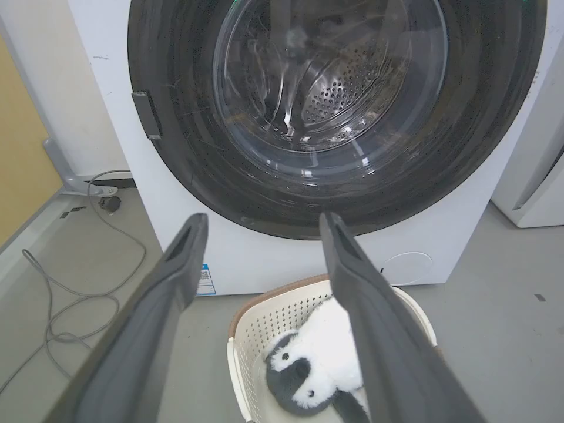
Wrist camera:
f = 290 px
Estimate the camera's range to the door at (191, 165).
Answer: ~413mm
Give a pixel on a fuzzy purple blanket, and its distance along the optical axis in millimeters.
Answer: I can't spot any fuzzy purple blanket.
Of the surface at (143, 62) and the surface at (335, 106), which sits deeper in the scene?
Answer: the surface at (335, 106)
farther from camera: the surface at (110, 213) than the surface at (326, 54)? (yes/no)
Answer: yes
